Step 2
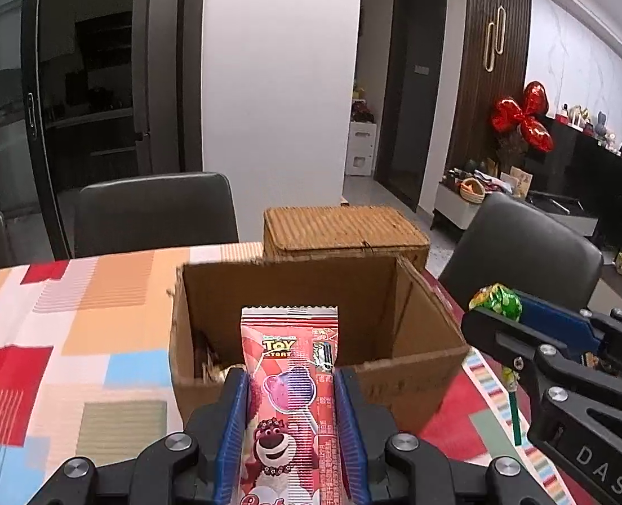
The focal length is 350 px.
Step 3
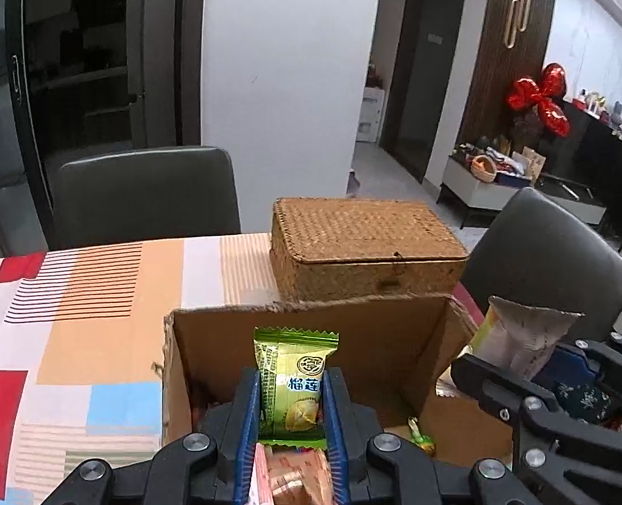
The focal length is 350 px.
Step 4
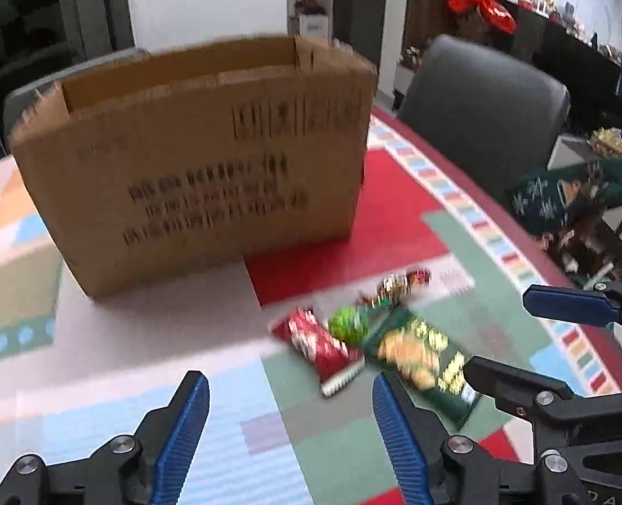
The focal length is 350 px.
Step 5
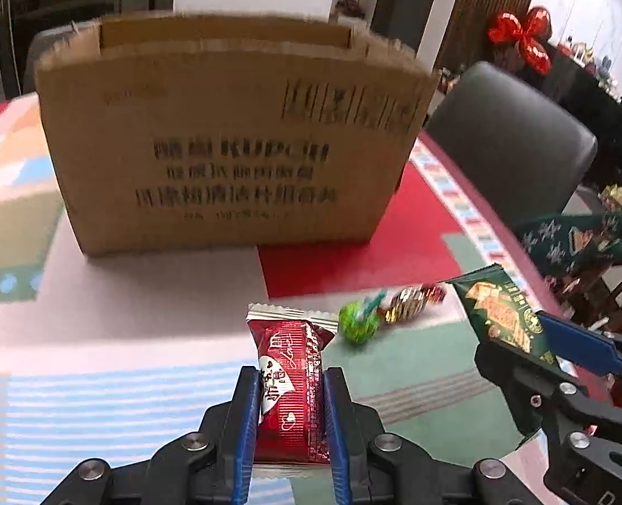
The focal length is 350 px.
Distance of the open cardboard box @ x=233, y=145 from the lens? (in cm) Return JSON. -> {"result_cm": 19.0}
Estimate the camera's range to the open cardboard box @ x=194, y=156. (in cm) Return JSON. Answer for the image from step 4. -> {"result_cm": 19.6}
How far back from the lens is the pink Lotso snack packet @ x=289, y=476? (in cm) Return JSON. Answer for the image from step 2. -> {"result_cm": 8.7}
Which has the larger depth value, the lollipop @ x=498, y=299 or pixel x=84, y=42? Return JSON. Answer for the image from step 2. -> {"result": "pixel x=84, y=42"}
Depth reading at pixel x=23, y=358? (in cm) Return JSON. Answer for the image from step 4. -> {"result_cm": 19.8}
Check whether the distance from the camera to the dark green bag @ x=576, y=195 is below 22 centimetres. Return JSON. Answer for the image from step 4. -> {"result": false}
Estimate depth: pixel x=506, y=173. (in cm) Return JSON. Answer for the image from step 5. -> {"result_cm": 63.7}
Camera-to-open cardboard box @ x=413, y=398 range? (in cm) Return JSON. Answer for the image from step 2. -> {"result_cm": 26.6}
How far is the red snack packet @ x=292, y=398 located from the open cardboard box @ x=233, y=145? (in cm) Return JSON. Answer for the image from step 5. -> {"result_cm": 14.4}
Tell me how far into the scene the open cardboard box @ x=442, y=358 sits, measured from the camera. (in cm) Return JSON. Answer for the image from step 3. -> {"result_cm": 29.3}
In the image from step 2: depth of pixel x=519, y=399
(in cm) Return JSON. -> {"result_cm": 38.0}
